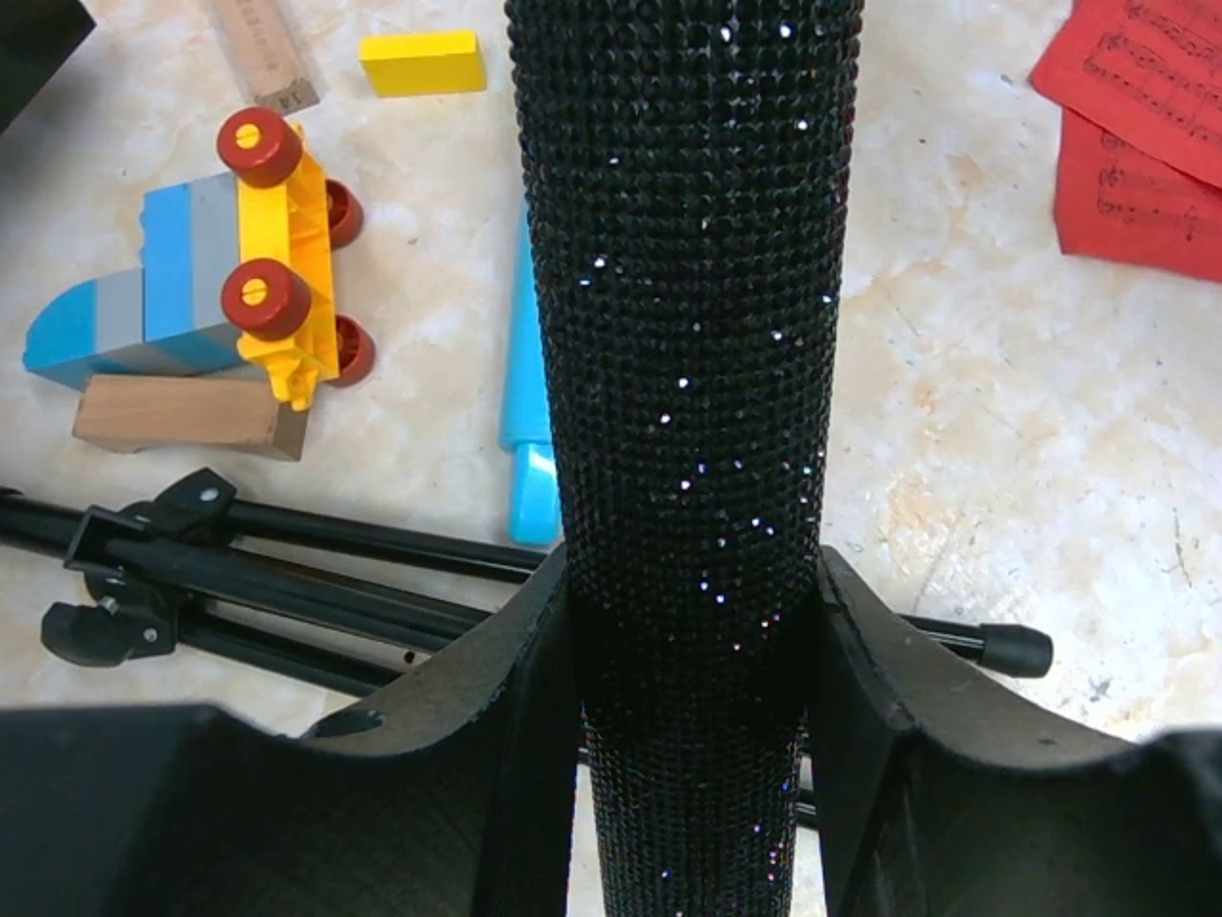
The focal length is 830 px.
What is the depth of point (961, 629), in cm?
29.3
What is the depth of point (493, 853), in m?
0.067
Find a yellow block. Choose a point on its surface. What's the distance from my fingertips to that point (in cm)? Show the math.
Where the fingertips would meet: at (700, 566), depth ≈ 14.9 cm
Yellow block: at (426, 62), depth ≈ 35.9 cm
Ahead = object depth − fingertip depth = 35.9 − 14.9 = 21.0 cm
Right of the fingertips ≈ -12.0 cm
Down from the fingertips ≈ -19.3 cm
Distance = √(ahead² + right² + down²) = √(21.0² + (-12.0)² + (-19.3)²) = 30.9 cm
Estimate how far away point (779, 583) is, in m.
0.111
